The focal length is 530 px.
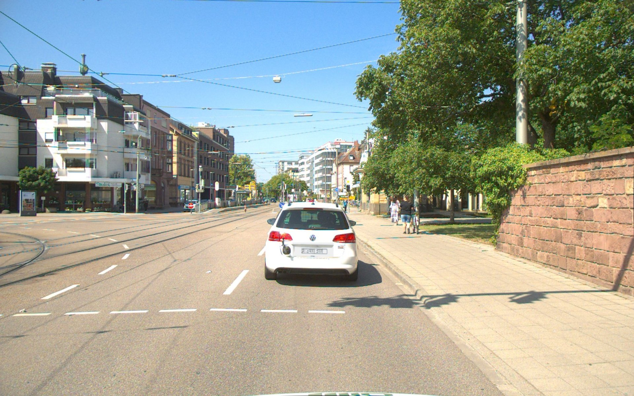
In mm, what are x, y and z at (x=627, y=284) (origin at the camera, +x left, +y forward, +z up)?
(-4612, 8050, -1297)

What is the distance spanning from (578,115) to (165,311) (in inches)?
510

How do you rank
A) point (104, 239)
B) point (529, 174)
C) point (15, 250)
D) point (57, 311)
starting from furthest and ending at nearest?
point (104, 239), point (15, 250), point (529, 174), point (57, 311)

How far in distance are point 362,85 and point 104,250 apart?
9.90 meters

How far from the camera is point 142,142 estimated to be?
73.3m

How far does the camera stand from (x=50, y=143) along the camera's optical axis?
60525 millimetres

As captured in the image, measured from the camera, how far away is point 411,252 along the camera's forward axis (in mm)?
13988

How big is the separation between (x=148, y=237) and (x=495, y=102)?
14.8m

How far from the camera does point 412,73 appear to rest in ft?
53.0

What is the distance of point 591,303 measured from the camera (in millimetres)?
7324

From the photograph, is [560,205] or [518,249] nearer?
[560,205]

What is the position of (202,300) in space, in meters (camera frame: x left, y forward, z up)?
(1.76, 7.86, -1.48)

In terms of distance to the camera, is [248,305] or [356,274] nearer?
[248,305]

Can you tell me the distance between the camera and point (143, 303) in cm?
773

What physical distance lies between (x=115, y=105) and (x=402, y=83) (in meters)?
53.0

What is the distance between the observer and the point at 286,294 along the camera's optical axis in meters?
8.35

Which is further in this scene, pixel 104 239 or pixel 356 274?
pixel 104 239

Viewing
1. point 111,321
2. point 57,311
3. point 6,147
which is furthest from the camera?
point 6,147

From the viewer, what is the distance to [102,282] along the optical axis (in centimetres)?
1007

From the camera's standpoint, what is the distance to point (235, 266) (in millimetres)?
11911

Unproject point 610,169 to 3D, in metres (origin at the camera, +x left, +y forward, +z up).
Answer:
(-4.61, 8.52, 0.38)

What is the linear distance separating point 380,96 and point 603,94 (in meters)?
7.95

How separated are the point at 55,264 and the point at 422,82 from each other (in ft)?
40.4
